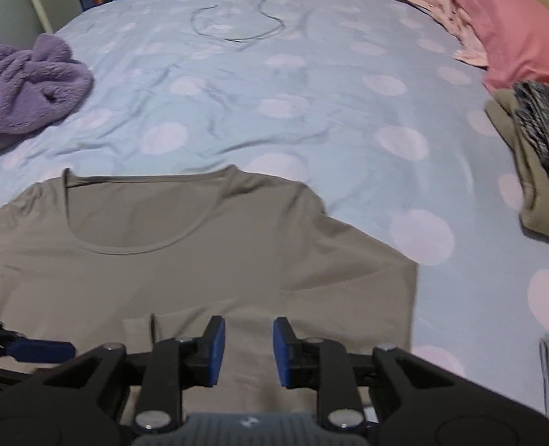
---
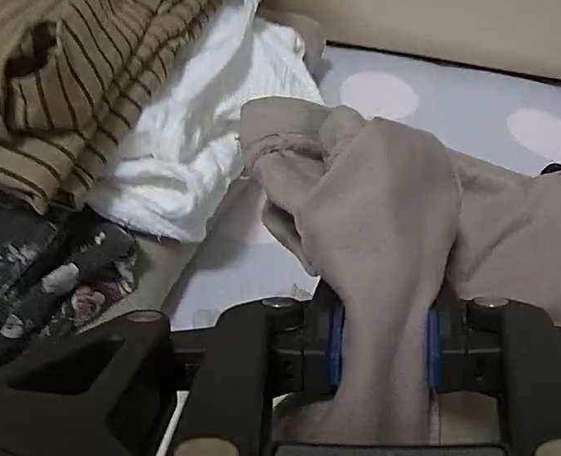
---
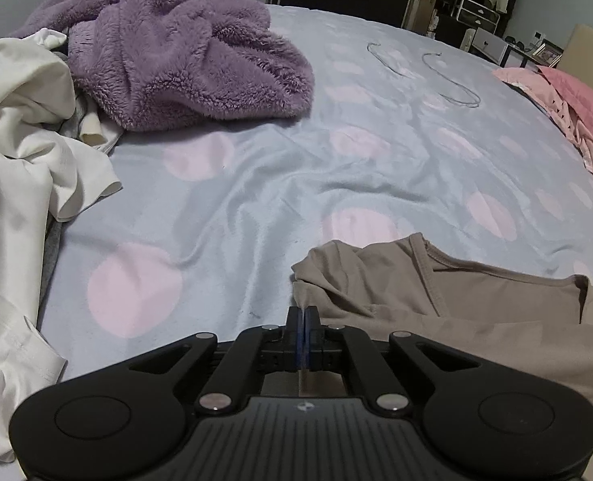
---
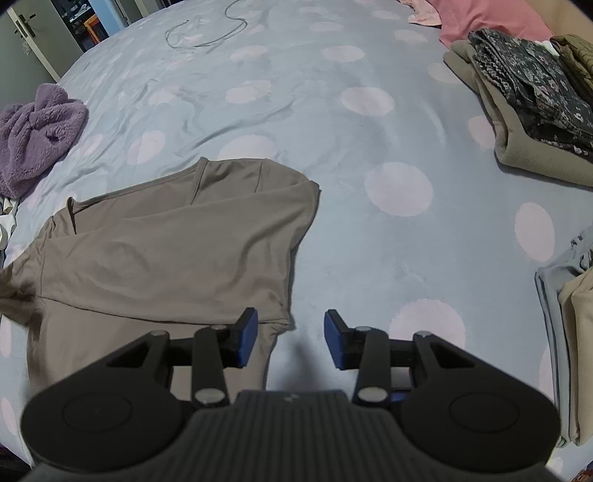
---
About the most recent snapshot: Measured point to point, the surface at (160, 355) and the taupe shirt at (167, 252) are twenty-three centimetres apart.
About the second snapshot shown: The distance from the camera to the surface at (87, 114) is twenty-eight centimetres.
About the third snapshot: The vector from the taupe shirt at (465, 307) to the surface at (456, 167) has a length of twenty-one centimetres.
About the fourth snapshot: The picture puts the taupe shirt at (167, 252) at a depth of twenty-eight centimetres.
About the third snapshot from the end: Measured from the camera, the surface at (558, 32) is fifty-eight centimetres away.
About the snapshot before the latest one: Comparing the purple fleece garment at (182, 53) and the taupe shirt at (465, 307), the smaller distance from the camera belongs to the taupe shirt.
